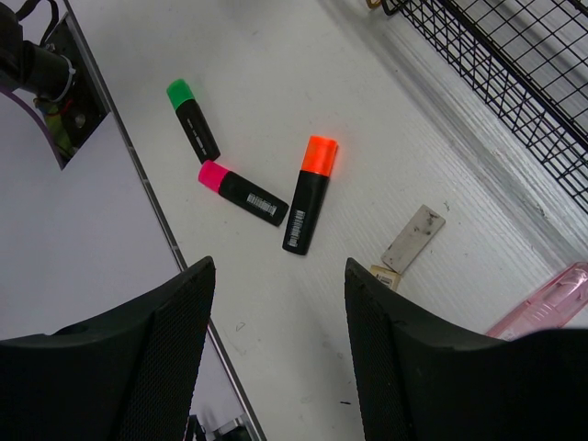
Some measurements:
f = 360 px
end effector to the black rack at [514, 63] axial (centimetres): 18
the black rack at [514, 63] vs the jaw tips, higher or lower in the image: higher
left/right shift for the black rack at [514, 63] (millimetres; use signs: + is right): 167
